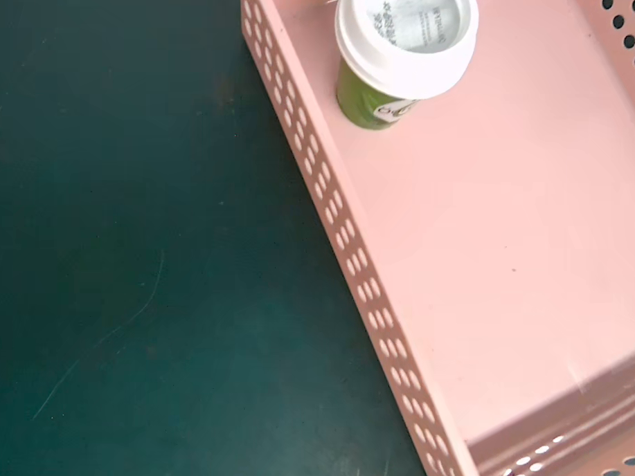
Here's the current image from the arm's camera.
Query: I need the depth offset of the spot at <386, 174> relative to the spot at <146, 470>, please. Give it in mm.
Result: 56 mm
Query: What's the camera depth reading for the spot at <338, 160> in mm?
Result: 201 mm
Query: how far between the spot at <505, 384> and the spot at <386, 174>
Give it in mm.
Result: 134 mm
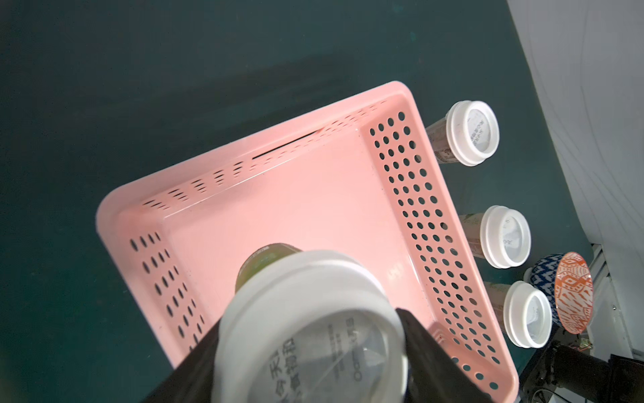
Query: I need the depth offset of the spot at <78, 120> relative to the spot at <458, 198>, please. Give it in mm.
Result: -163 mm
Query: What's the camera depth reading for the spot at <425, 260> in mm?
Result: 279 mm
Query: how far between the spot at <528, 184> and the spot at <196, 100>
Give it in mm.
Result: 557 mm
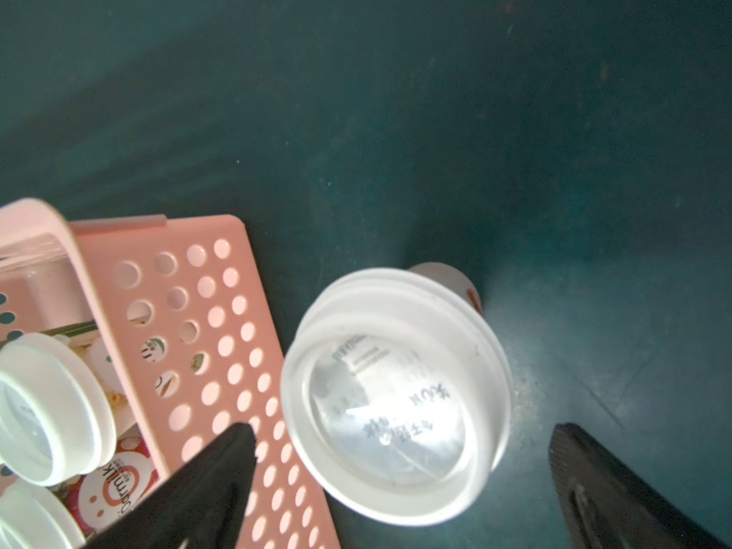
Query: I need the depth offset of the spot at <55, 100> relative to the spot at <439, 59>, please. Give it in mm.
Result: 99 mm
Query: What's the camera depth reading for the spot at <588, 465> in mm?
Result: 73 mm
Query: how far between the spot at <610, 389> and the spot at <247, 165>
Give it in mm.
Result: 212 mm
